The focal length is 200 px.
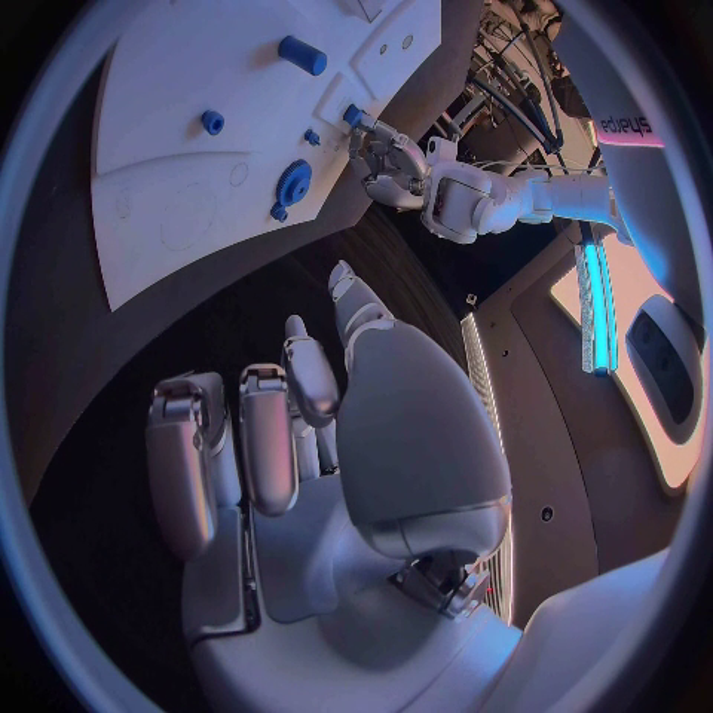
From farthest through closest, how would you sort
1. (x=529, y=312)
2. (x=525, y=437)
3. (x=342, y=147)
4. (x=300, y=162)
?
(x=529, y=312) → (x=525, y=437) → (x=342, y=147) → (x=300, y=162)

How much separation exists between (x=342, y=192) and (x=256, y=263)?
25.4 centimetres

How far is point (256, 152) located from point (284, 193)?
0.293 ft

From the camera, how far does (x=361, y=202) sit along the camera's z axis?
61.5cm

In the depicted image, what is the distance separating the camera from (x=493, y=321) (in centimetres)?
205.3

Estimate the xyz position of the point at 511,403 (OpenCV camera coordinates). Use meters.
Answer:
(1.333, 0.313, 1.324)

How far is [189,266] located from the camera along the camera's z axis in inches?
7.36

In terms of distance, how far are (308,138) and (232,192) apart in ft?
0.351

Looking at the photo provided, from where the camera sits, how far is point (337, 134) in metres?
0.229

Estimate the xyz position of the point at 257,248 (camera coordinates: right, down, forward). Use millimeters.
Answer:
(-160, -149, 305)

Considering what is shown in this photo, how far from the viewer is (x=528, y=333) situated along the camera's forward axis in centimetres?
152.9

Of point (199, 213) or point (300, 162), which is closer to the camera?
point (199, 213)

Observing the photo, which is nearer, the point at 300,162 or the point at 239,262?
the point at 300,162

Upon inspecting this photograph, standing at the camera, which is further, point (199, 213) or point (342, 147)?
point (342, 147)

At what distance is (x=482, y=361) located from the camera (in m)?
1.877

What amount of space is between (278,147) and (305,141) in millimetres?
47

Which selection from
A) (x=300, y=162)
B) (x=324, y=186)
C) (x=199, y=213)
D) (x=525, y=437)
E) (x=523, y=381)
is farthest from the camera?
(x=523, y=381)

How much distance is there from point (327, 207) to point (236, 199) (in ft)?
0.974

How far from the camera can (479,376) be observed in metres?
1.809

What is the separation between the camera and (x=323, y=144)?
0.740 ft

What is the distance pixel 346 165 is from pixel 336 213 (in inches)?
6.81

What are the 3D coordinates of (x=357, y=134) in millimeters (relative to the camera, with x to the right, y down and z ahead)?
(10, -272, 235)

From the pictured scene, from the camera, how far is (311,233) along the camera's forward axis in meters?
0.465
